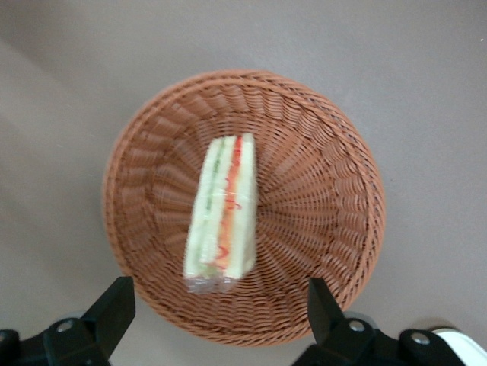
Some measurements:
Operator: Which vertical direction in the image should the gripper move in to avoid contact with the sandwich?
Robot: down
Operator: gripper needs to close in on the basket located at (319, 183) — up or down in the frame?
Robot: up
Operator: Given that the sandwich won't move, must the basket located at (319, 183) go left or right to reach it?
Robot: left
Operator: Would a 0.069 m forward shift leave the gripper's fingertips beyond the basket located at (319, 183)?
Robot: No
